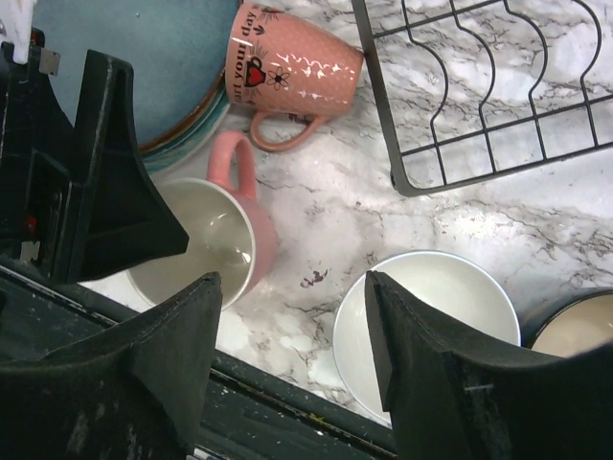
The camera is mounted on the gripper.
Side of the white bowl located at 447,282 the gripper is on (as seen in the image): left
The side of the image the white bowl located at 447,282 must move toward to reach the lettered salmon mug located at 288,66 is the left.
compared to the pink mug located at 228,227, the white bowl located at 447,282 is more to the right in this shot.
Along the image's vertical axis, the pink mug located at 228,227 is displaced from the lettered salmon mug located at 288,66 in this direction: down.
